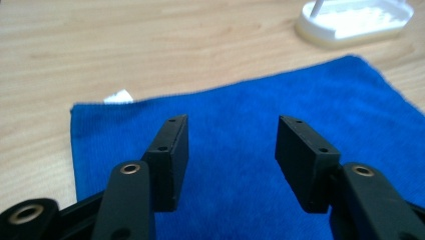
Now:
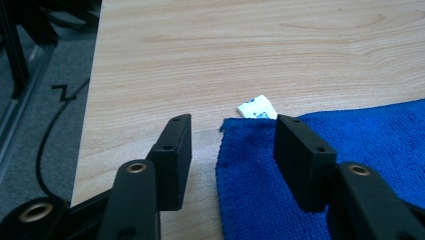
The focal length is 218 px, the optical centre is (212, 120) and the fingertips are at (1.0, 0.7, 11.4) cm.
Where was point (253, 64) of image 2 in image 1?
[124, 69]
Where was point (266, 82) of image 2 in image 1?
[131, 81]
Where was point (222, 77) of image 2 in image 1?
[96, 80]
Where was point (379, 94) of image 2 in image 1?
[213, 82]
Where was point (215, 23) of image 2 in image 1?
[97, 40]
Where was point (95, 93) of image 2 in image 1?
out of view
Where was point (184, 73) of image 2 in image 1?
[65, 80]
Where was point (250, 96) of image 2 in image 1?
[115, 91]
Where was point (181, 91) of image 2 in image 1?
[61, 94]
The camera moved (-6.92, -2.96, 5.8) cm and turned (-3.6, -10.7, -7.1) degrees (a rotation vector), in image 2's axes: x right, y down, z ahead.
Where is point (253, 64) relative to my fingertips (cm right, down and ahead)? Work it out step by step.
Same point in image 1: (124, 69)
Lens distortion: small
With the camera's turn undone = (124, 69) rotated by (3.6, 10.7, 7.1) degrees = (175, 50)
Parallax in x = 175 − 253 = -78 px
Pixels from centre = 175 − 212 = -37 px
Depth = (focal length × move right − pixels from centre × move ahead) / parallax = (218 × (-6.92) − (-37) × 5.8) / (-78) = (-1508.56 − (-214.6)) / (-78) = -1293.96 / (-78) = 16.6 cm
Right of the camera = (x − centre x) × depth / focal length = (253 − 212) × 16.6 / 218 = 3.1 cm
Down from the camera = (y − centre y) × depth / focal length = (64 − 120) × 16.6 / 218 = -4.3 cm
From the fingertips = (right, down, depth) − fingertips = (3.1, -4.3, 16.6) − (1.0, 0.7, 11.4) = (2.1, -5.0, 5.2) cm
Between the fingers? no
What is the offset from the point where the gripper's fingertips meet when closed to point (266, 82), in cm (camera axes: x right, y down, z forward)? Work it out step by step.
Same point in image 1: (131, 81)
Lens distortion: small
With the camera's turn undone = (131, 81) rotated by (3.6, 10.7, 7.1) degrees = (180, 62)
Parallax in x = 180 − 266 = -86 px
Pixels from centre = 180 − 212 = -32 px
Depth = (focal length × move right − pixels from centre × move ahead) / parallax = (218 × (-6.92) − (-32) × 5.8) / (-86) = (-1508.56 − (-185.6)) / (-86) = -1322.96 / (-86) = 15.4 cm
Right of the camera = (x − centre x) × depth / focal length = (266 − 212) × 15.4 / 218 = 3.8 cm
Down from the camera = (y − centre y) × depth / focal length = (82 − 120) × 15.4 / 218 = -2.7 cm
From the fingertips = (right, down, depth) − fingertips = (3.8, -2.7, 15.4) − (1.0, 0.7, 11.4) = (2.8, -3.4, 4.0) cm
Between the fingers? no
